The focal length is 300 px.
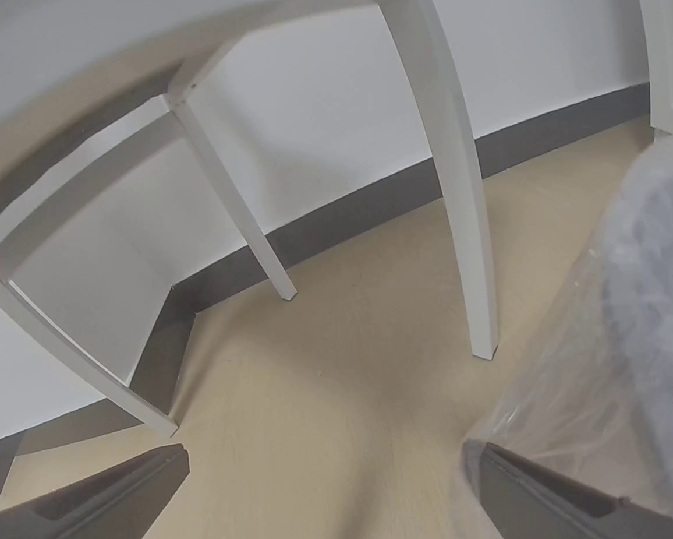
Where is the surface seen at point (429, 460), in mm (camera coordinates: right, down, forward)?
(97, 190, 264)

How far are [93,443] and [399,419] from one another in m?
0.642

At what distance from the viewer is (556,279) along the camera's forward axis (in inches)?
14.46

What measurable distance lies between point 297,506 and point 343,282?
374 millimetres

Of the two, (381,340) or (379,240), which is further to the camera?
(379,240)

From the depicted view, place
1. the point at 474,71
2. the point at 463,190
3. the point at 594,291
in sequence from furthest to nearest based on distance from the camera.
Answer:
the point at 474,71
the point at 594,291
the point at 463,190

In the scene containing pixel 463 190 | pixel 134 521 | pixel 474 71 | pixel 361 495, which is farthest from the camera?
pixel 474 71

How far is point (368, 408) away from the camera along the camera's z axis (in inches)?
13.40

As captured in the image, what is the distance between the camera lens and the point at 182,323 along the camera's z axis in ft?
2.052

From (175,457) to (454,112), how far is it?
22.9 centimetres

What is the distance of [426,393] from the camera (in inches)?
12.81

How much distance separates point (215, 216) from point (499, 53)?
664mm

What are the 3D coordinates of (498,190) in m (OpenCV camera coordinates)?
(0.335, -0.168, 0.586)

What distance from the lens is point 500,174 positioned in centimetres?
63.1

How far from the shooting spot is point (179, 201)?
557mm

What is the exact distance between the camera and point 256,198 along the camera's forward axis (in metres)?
0.587

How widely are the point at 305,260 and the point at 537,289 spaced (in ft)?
1.494

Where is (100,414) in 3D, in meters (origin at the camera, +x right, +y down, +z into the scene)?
(-0.447, 0.265, 0.434)

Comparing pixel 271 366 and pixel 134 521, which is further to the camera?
pixel 271 366

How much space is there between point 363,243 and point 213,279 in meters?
0.343

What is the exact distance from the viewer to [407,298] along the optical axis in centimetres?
45.9

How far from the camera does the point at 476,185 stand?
212 millimetres
